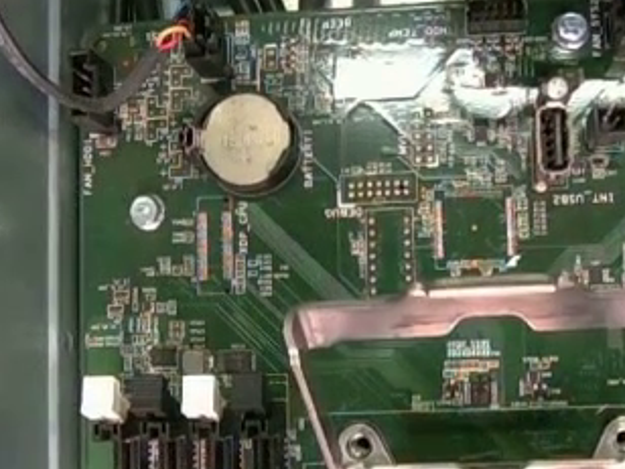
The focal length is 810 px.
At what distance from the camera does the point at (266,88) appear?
~7.2 in
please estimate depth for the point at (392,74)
~7.0 in
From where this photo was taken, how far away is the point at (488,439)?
~6.4 in
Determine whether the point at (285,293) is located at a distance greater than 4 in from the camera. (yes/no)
yes
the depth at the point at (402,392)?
~6.6 in
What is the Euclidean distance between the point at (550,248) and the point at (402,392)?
~1.7 in
